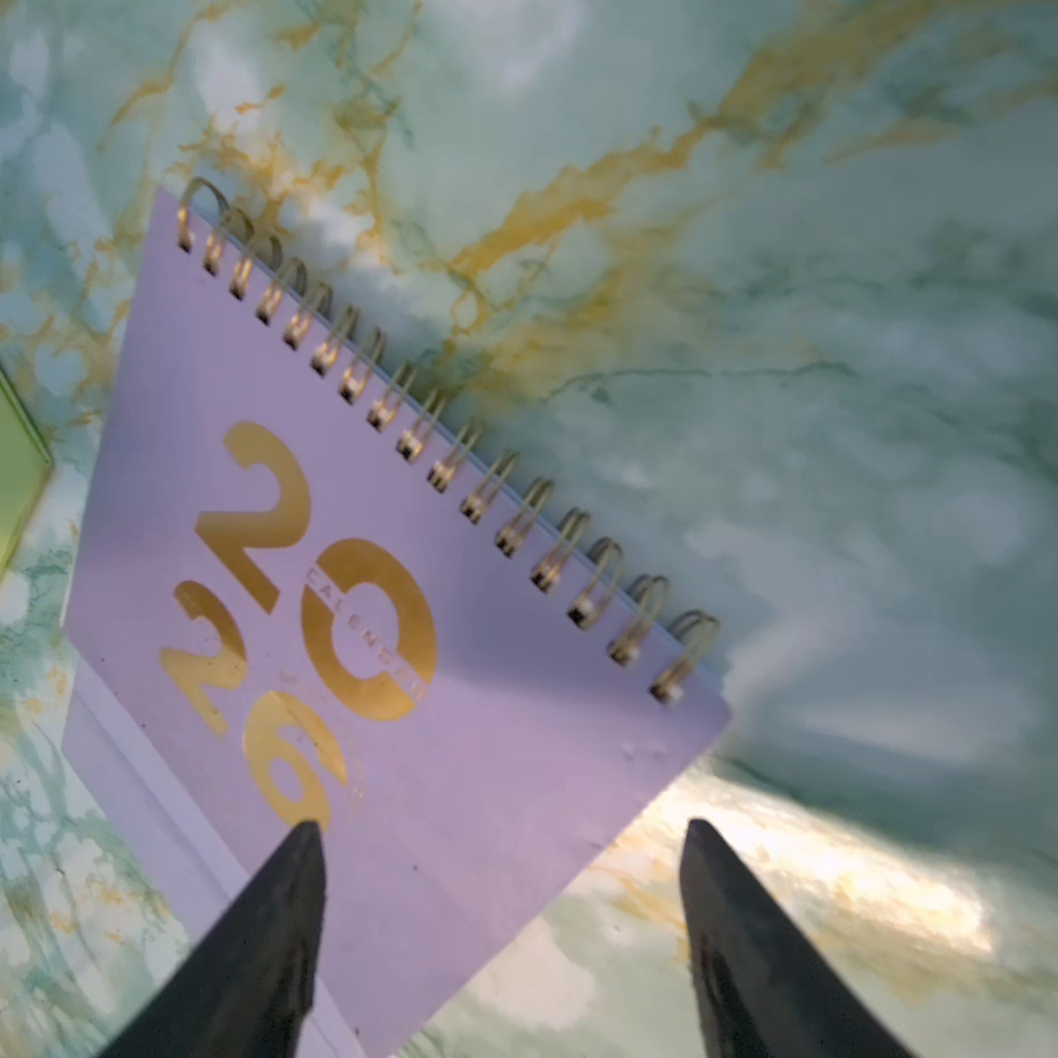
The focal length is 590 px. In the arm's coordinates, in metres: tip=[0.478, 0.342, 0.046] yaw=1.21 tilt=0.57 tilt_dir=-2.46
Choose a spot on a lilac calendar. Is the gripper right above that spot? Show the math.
Lilac calendar: pixel (379, 655)
Spot straight below the gripper: (528, 802)
Gap right in the image ~ -0.033 m
Gap up in the image ~ 0.020 m
Image right, in the arm's axes = (cos(yaw), sin(yaw)) = (cos(1.21), sin(1.21)) = (0.353, 0.936)
Image up, in the arm's axes = (-sin(yaw), cos(yaw)) = (-0.936, 0.353)
Move = gap right * image right + gap up * image up = -0.033 * (0.353, 0.936) + 0.020 * (-0.936, 0.353) = (-0.030, -0.024) m
New position = tip + move = (0.478, 0.342) + (-0.030, -0.024) = (0.448, 0.318) m
Length of the move = sqrt((-0.030)**2 + (-0.024)**2) = 0.038 m
Lined up (within 0.02 m)? 0.038 >= 0.02, so no
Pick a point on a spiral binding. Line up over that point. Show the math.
Spiral binding: pixel (291, 277)
Spot straight below the gripper: (528, 802)
Gap right in the image ~ -0.062 m
Gap up in the image ~ 0.091 m
Image right, in the arm's axes = (cos(yaw), sin(yaw)) = (cos(1.21), sin(1.21)) = (0.353, 0.936)
Image up, in the arm's axes = (-sin(yaw), cos(yaw)) = (-0.936, 0.353)
Move = gap right * image right + gap up * image up = -0.062 * (0.353, 0.936) + 0.091 * (-0.936, 0.353) = (-0.107, -0.026) m
New position = tip + move = (0.478, 0.342) + (-0.107, -0.026) = (0.371, 0.316) m
Length of the move = sqrt((-0.107)**2 + (-0.026)**2) = 0.110 m
Lined up to begin with (within 0.02 m)? 0.110 >= 0.02, so no
